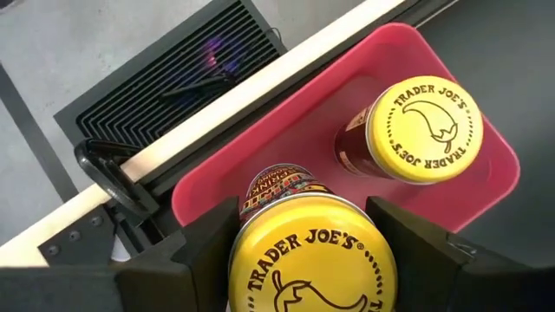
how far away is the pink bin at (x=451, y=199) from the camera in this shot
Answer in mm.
195 mm
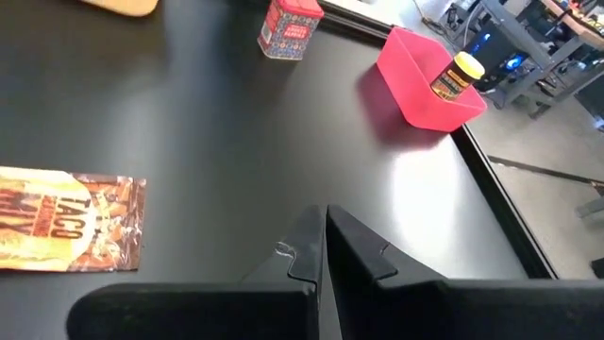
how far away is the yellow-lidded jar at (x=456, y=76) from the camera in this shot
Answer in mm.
472 mm
